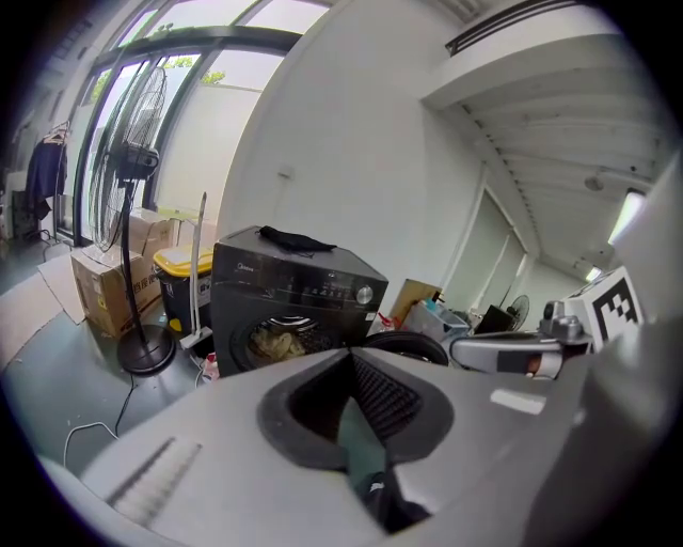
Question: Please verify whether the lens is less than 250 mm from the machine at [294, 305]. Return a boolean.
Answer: False

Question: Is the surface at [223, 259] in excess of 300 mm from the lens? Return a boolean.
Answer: True

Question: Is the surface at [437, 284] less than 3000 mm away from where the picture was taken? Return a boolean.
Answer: True

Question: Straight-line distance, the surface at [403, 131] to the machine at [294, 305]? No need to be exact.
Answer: 1536 mm

